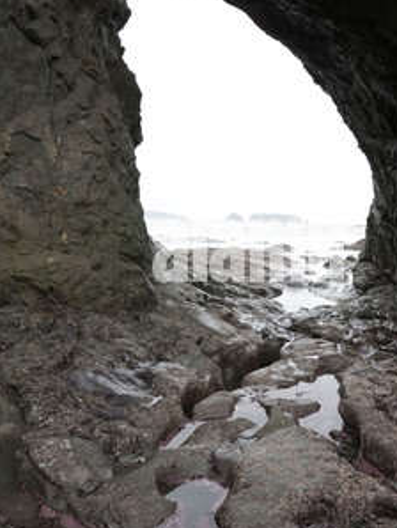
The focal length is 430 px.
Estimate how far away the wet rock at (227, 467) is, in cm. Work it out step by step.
Edge pixels: (227, 445), (227, 485)
Real size: about 33.4 cm
Apparent size = 485 - 445 = 40 px
Depth = focal length * real size / apparent size = 430 * 33.4 / 40 = 359.1 cm
